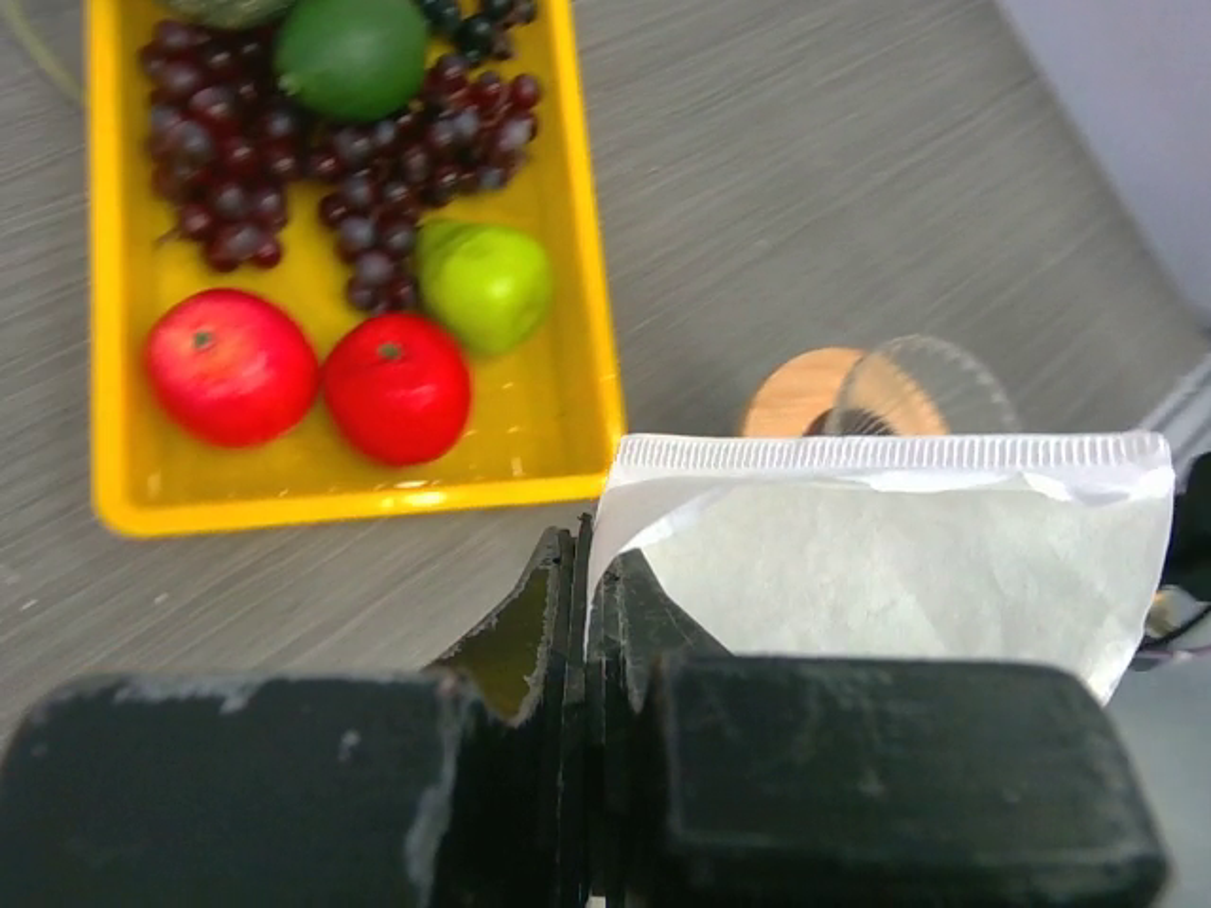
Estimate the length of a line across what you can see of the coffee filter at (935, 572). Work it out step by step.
Physical span ≈ 9.9 cm
Endpoints: (589, 572), (1160, 572)
Apparent span = 1160 − 589 = 571 px
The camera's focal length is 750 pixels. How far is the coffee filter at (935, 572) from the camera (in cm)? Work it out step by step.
Distance from the camera = focal length × physical span / apparent span = 750 × 9.9 / 571 = 13.0 cm
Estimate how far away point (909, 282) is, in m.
0.567
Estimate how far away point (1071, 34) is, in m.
0.656
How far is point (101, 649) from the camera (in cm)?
35.7
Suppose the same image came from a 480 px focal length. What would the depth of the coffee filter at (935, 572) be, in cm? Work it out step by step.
Distance from the camera = focal length × physical span / apparent span = 480 × 9.9 / 571 = 8.3 cm
